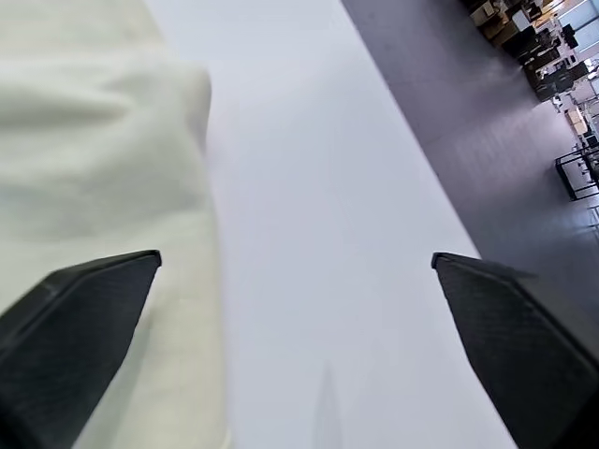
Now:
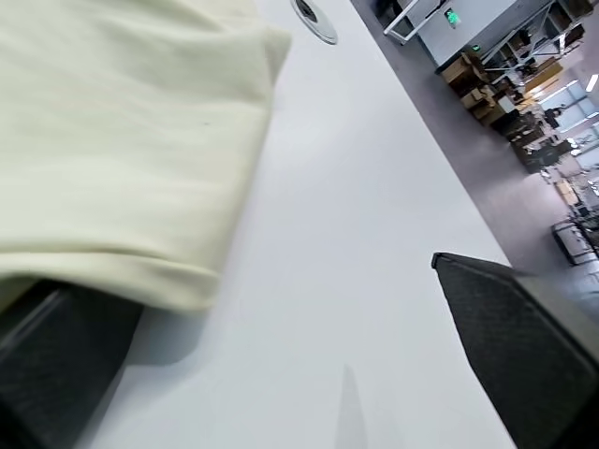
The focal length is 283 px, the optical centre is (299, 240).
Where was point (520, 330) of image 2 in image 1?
on the gripper
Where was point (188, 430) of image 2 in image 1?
out of view
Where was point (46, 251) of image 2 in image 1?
out of view
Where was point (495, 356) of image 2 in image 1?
on the gripper
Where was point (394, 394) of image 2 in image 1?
[277, 432]
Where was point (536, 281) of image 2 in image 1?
on the gripper
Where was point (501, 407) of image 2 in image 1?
on the gripper
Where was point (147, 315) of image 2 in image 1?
out of view
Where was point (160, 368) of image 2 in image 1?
out of view
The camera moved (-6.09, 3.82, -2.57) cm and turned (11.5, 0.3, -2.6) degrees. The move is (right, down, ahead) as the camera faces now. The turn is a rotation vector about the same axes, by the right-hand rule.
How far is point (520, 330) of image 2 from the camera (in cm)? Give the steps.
Match in image 1: it moves with the camera, so can't triangulate
Depth by eye ≈ 6.0 cm
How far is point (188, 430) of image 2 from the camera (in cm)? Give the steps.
Match in image 1: out of view, so can't triangulate
Depth by eye ≈ 7.8 cm
